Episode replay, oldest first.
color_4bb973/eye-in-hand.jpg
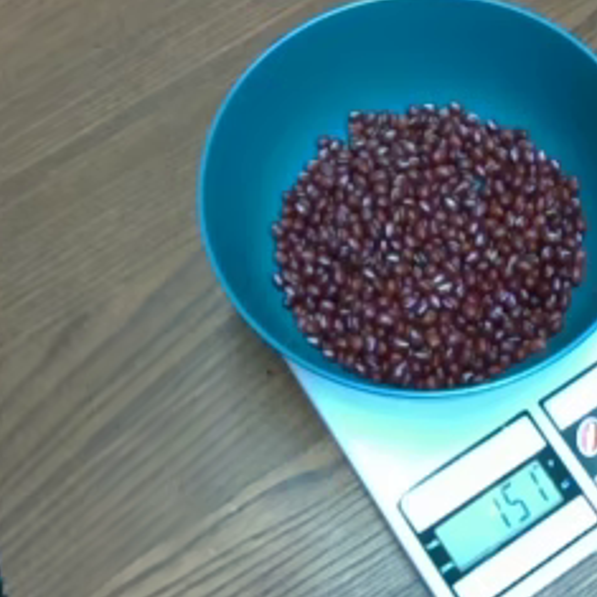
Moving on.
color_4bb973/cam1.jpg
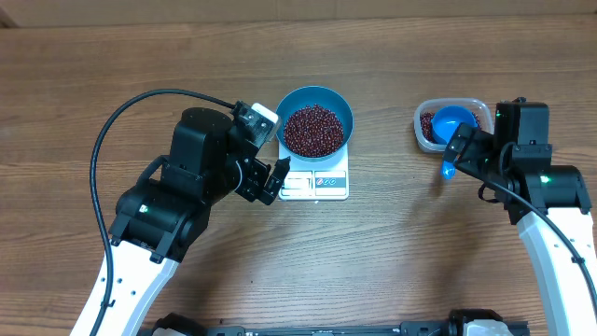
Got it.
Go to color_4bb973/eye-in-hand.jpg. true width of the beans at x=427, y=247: 12.9 centimeters
